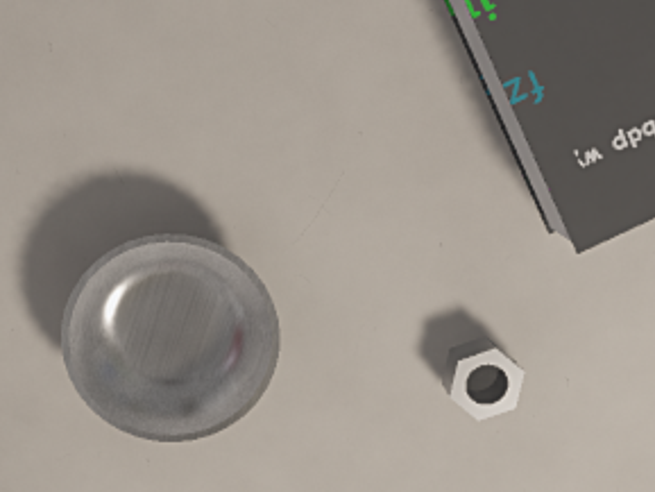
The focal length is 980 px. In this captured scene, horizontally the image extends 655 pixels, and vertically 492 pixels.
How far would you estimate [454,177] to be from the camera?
1.245 feet

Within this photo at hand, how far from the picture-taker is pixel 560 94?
1.134 ft

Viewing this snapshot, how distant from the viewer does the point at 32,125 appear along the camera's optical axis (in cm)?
35.4

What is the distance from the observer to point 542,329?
400mm

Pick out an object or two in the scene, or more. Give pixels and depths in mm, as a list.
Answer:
- bowl (171, 338): 378 mm
- nut (486, 397): 396 mm

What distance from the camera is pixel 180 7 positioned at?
350 mm

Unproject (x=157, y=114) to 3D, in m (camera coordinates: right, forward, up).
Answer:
(-0.063, 0.359, 0.049)

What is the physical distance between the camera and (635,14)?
34.2cm

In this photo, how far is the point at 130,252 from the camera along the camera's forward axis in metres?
0.354

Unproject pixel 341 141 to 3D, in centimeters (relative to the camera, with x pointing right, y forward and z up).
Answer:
(0.5, 37.0, 3.9)

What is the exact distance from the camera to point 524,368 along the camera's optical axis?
40.3 centimetres
